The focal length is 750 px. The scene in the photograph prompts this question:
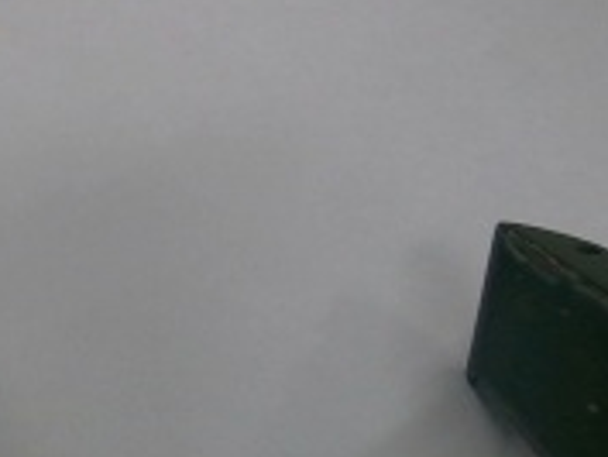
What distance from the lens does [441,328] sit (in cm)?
11.5

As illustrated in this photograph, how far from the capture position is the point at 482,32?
0.531 ft

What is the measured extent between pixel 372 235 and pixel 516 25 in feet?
0.218

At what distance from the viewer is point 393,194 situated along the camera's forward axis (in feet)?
0.427

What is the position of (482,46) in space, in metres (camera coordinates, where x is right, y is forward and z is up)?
(0.033, 0.159, 0.035)

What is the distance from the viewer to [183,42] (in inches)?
5.67

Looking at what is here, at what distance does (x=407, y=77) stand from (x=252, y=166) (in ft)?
0.128

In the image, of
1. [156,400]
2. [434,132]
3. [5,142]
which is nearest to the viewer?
[156,400]

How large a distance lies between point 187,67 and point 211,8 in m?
0.019

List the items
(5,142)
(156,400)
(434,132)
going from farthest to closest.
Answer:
1. (434,132)
2. (5,142)
3. (156,400)

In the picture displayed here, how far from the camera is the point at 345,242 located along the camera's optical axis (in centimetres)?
12.2

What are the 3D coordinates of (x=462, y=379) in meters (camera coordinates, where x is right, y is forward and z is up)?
(0.021, 0.111, -0.021)

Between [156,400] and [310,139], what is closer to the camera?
[156,400]

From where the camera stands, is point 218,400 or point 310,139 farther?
point 310,139

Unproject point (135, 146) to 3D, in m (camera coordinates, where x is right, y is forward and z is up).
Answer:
(-0.029, 0.125, 0.014)

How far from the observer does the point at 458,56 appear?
156mm

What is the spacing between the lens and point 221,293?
0.111 m

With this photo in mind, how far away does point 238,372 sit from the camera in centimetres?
10.3

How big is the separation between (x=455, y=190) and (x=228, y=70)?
0.150ft

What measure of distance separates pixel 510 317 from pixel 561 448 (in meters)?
0.015

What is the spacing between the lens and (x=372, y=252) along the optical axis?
12.1cm

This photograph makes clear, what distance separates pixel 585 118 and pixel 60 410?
4.27 inches

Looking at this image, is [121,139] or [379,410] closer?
[379,410]
